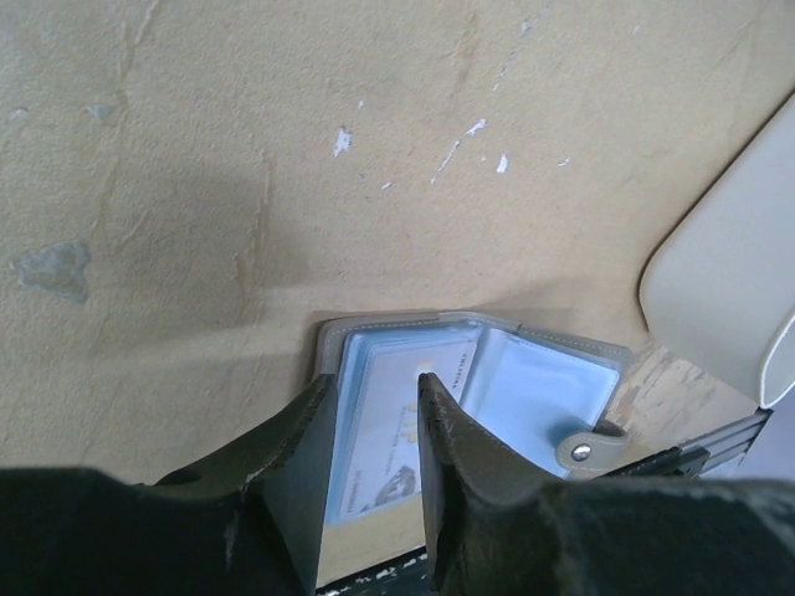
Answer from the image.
the card holder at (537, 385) approach depth from the fingertips:
0.038 m
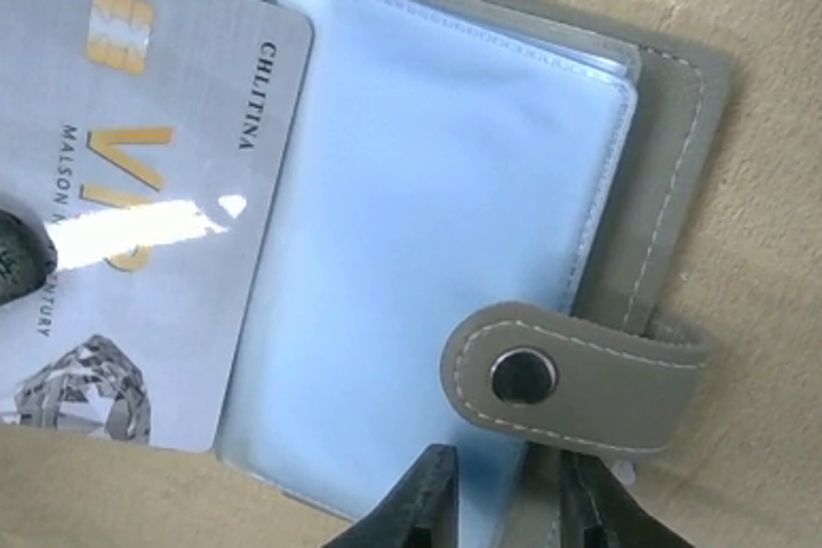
the card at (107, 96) approach depth from the fingertips:
0.036 m
